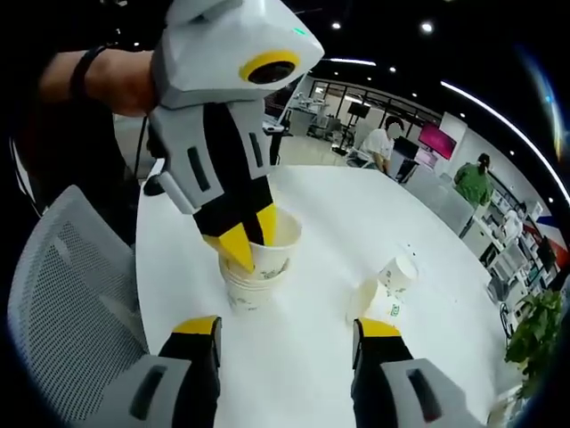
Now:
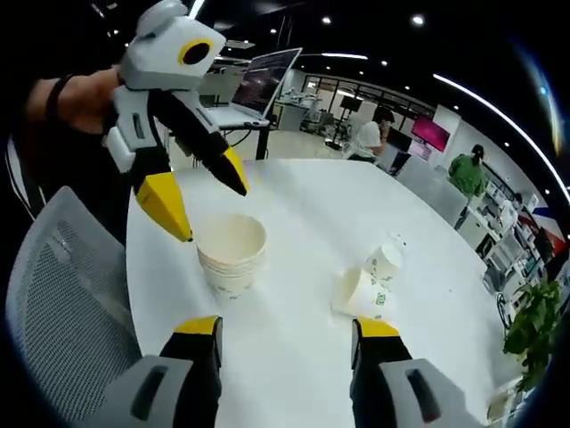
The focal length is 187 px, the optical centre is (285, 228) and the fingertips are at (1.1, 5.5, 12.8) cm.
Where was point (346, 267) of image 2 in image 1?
[360, 279]
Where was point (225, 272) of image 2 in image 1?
[247, 285]
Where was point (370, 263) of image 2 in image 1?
[385, 275]
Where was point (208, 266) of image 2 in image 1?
[230, 278]
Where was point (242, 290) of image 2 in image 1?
[262, 301]
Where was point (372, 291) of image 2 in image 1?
[388, 302]
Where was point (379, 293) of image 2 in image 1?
[394, 305]
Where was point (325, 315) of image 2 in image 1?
[339, 325]
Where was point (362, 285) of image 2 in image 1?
[379, 297]
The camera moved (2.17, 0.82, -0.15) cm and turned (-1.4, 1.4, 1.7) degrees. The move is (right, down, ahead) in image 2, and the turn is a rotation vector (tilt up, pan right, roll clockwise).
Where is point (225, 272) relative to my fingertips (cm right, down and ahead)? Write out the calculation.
In image 1: (247, 285)
Lens distortion: too large to triangulate
Depth by eye ~ 16.7 cm
Right of the camera ~ -5.7 cm
Down from the camera ~ 4.1 cm
Offset = (right, down, depth) - fingertips = (-5.7, 4.1, 16.7) - (1.1, 5.5, 12.8) = (-6.8, -1.4, 3.9) cm
Is that point where the fingertips would close? no
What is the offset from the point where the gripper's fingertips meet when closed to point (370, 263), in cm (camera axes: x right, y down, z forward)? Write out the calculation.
In image 1: (385, 275)
Lens distortion: too large to triangulate
Depth by eye ~ 27.9 cm
Right of the camera ~ 13.9 cm
Down from the camera ~ 5.7 cm
Offset = (right, down, depth) - fingertips = (13.9, 5.7, 27.9) - (1.1, 5.5, 12.8) = (12.8, 0.2, 15.1) cm
Is that point where the fingertips would close? no
